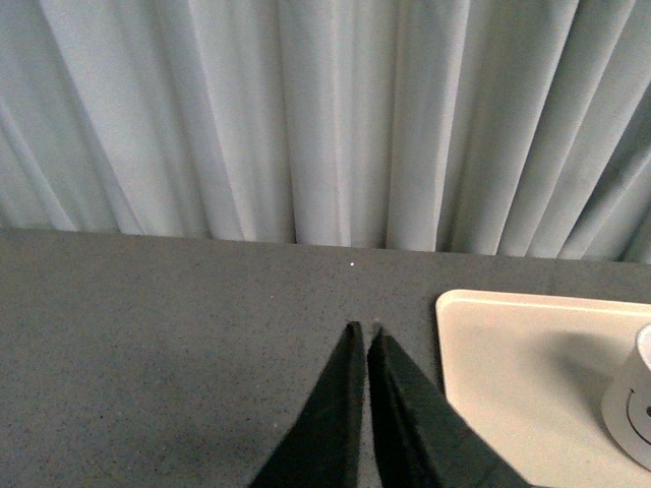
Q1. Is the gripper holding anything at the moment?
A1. No, nothing can be seen in the gripper's dark fingers.

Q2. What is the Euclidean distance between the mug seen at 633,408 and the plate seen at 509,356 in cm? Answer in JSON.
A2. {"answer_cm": 11.7}

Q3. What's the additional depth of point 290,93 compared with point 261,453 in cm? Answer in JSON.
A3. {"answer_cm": 14.2}

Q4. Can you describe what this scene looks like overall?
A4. A dark grey surface stretches out in front of a pale grey curtain. On the right is a cream-coloured flat tray with rounded corners, with a white rounded object partly in view at the edge of the picture. The dark fingers of a gripper reach in from the bottom.

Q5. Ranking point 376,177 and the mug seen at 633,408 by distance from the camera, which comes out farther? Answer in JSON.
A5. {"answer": "point 376,177"}

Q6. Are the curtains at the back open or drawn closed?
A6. Drawn closed

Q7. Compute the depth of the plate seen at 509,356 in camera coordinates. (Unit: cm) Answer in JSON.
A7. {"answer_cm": 41.5}

